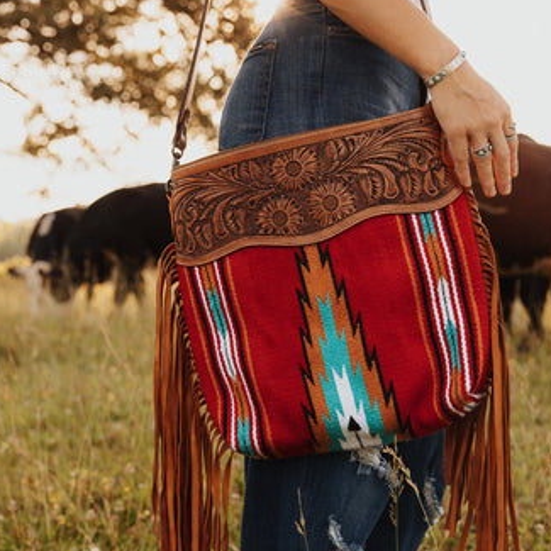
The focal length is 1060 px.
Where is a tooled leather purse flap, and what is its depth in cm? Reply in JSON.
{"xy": [311, 187], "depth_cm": 144.0}
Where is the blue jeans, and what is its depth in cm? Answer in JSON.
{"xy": [321, 502], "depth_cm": 154.3}
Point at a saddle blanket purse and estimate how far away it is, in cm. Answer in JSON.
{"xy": [328, 345], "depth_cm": 146.1}
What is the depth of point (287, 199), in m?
1.451
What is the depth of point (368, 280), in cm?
143.8
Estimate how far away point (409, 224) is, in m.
1.424
